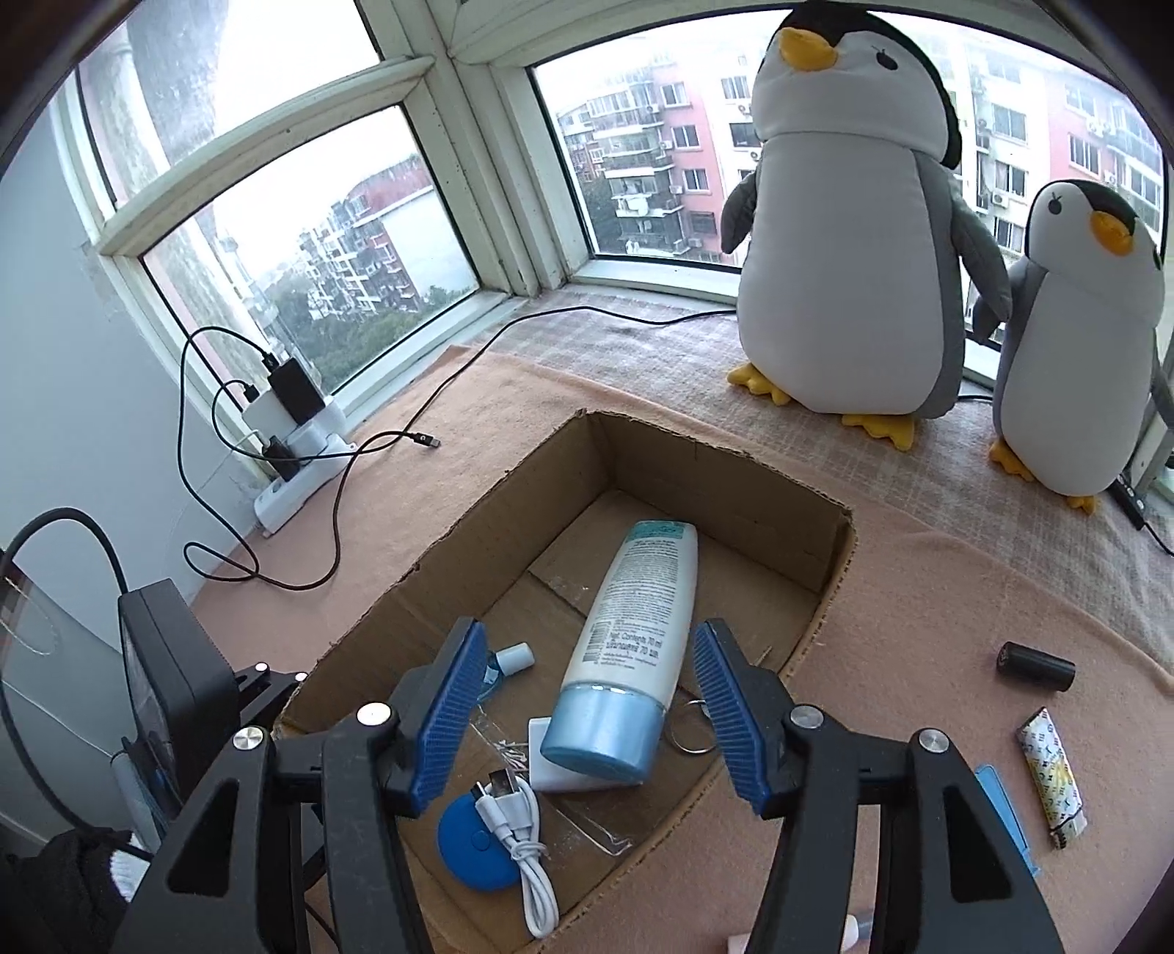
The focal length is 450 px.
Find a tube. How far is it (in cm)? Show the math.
Position in the image: (639, 624)
Endpoints: (582, 631), (681, 664)
Apparent size = √((681 - 582)² + (664 - 631)²) = 104 px
Physical size ≈ 4.4 cm
Distance from the camera = focal length × physical size / apparent size = 450 × 4.4 / 104 = 19.0 cm
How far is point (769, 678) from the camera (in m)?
0.085
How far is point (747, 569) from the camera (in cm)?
23.1
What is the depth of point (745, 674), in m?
0.087
